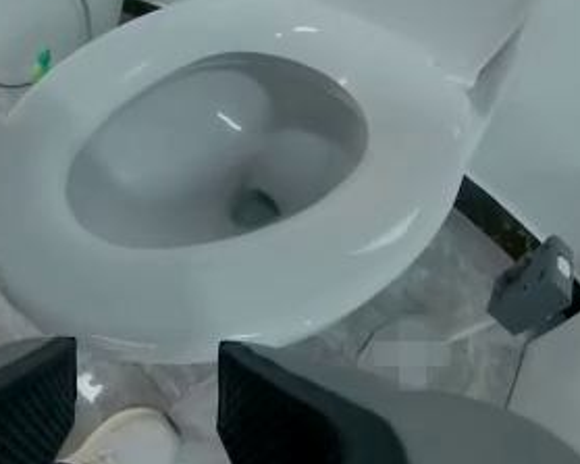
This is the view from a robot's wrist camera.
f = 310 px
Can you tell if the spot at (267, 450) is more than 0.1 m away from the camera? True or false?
False.

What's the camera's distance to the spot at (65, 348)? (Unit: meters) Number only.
0.076

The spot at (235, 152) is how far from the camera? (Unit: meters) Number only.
0.482

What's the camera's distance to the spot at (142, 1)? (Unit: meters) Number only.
1.000

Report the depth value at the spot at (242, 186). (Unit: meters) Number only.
0.531

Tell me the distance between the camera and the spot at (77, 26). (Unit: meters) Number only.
0.672

